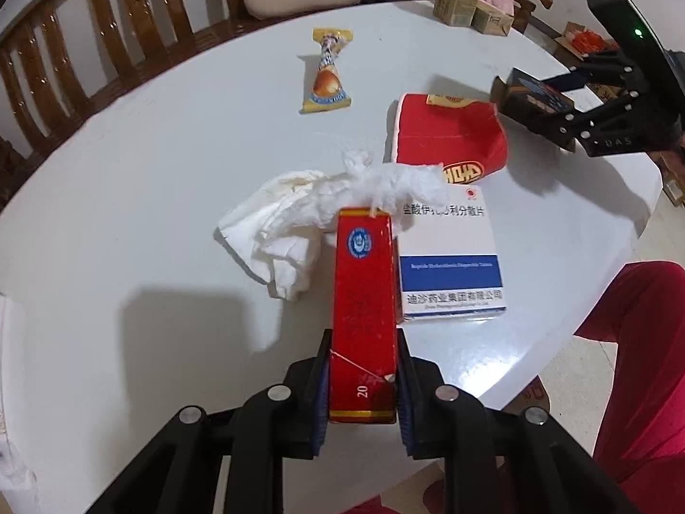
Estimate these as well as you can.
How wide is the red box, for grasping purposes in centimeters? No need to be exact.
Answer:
about 2 centimeters
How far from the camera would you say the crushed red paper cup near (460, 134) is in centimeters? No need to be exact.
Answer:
about 19 centimeters
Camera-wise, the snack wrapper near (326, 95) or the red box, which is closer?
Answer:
the red box
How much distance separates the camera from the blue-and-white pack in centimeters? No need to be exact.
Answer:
about 16 centimeters
